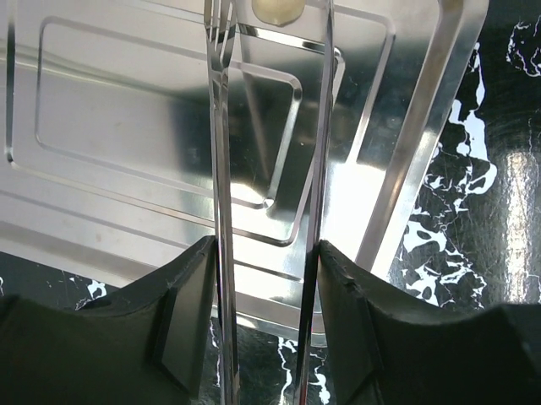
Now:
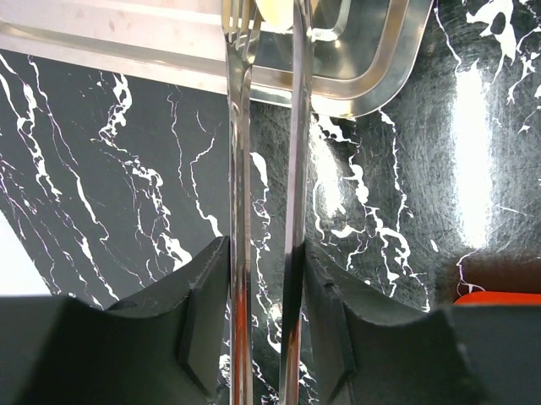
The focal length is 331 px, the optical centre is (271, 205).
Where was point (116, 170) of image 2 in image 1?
hidden
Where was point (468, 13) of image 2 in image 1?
[405, 282]
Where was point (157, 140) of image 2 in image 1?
hidden
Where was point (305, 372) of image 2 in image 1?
out of view
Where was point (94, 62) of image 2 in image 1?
[74, 268]
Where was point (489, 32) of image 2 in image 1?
[419, 296]
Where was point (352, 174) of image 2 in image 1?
[316, 379]
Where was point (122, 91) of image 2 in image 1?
[98, 289]
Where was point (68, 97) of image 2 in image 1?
[31, 285]
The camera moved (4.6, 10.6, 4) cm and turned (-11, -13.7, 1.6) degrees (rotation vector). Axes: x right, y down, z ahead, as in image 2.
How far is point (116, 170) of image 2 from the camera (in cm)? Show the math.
Match in image 1: hidden, so can't triangulate
Estimated depth ≈ 29.5 cm
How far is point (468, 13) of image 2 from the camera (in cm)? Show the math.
Match in image 1: (405, 282)
Lens distortion: small
Corrected for the turn = (405, 282) rotated by (11, 13.7, -1.6) degrees = (505, 218)
Disparity in y = 218 − 13 = 205 px
Pixels from centre = 218 − 205 = 13 px
Depth = (focal length × move down − pixels from centre × move ahead) ÷ disparity = (331 × 10.6 − 13 × 4) ÷ 205 = (3508.6 − 52) ÷ 205 = 3456.6 ÷ 205 = 16.9 cm
